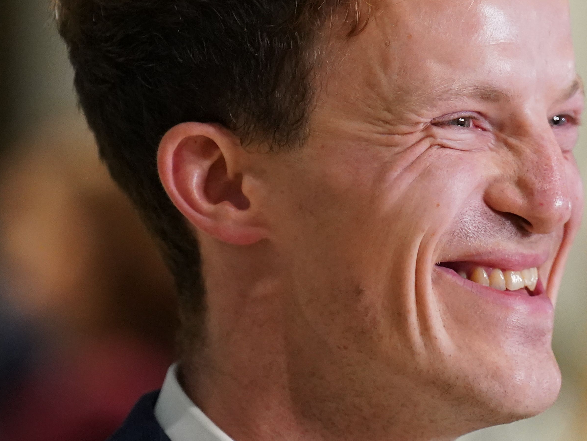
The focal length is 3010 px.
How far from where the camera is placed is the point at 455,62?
2.76m

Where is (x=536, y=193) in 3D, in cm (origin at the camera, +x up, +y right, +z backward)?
(2, 23, -281)

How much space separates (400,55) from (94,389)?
11.6 feet

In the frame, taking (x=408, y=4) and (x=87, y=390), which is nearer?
(x=408, y=4)

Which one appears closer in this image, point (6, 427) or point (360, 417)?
point (360, 417)

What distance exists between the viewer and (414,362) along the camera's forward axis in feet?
8.98

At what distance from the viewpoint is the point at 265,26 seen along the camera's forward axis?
9.18 feet

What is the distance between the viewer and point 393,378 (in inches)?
109

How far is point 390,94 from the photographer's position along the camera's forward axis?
9.02 ft

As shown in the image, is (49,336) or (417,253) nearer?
(417,253)

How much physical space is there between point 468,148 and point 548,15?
0.17 meters

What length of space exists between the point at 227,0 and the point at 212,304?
35cm

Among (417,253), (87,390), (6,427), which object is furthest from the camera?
(6,427)

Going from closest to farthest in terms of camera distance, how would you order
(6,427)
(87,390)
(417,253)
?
(417,253), (87,390), (6,427)

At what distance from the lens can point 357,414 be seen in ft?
9.25

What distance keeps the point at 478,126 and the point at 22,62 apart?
11739 millimetres

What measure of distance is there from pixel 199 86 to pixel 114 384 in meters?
3.36

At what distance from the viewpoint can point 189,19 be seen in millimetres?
2865

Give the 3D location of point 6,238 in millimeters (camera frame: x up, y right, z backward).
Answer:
(-61, -992, -10404)

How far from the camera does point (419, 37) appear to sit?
2.76 metres

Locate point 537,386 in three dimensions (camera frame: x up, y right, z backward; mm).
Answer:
(-154, 227, -2790)

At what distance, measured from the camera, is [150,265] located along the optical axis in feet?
21.6

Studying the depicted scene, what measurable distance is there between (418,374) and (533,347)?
0.14 metres
